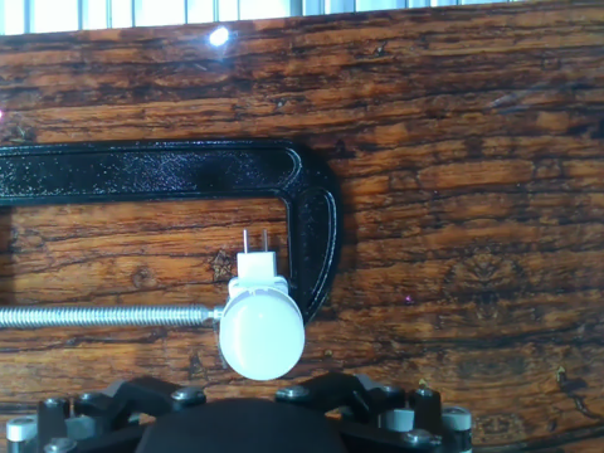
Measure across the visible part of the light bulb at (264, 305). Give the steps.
True span ≈ 4.1 cm
Edge pixels: (225, 305), (296, 305)
Apparent span = 296 − 225 = 71 px
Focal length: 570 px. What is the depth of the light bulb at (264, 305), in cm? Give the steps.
Distance from the camera = focal length × true span ÷ apparent span = 570 × 4.1 ÷ 71 = 32.9 cm
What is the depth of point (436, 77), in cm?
42.5
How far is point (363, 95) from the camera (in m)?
0.42
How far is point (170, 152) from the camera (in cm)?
41.1
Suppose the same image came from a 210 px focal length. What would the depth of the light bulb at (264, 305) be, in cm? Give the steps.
Distance from the camera = focal length × true span ÷ apparent span = 210 × 4.1 ÷ 71 = 12.1 cm
